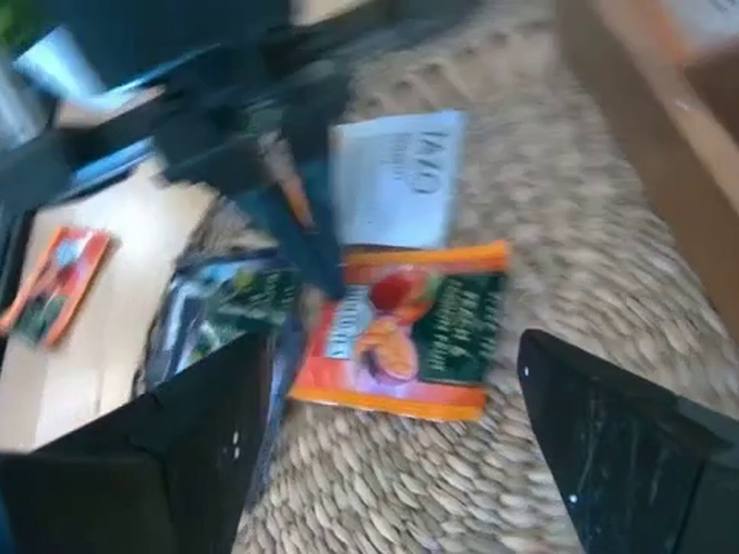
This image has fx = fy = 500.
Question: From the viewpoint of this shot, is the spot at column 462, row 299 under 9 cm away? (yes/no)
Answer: no

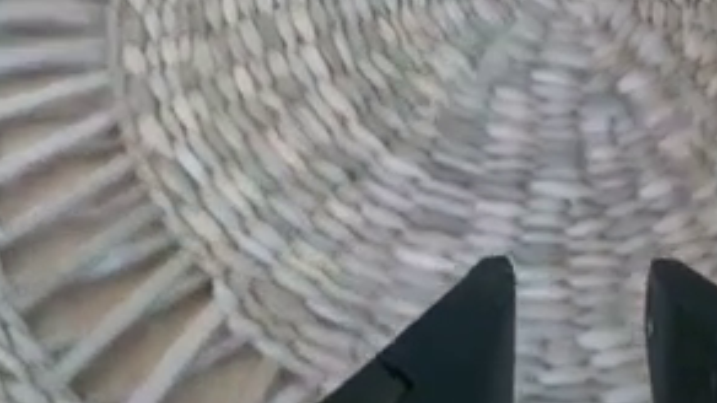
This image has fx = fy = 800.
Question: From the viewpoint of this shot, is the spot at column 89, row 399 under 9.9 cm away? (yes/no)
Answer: no

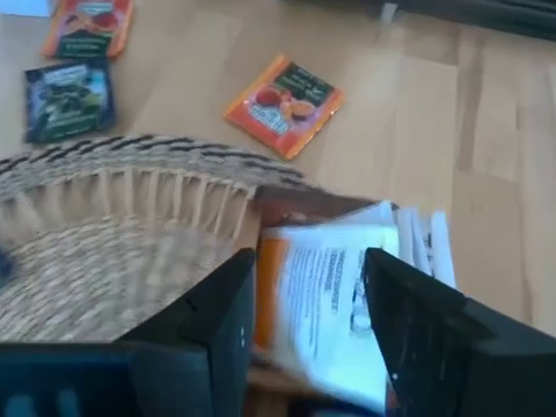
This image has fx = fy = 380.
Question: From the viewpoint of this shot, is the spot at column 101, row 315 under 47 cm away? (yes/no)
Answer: yes

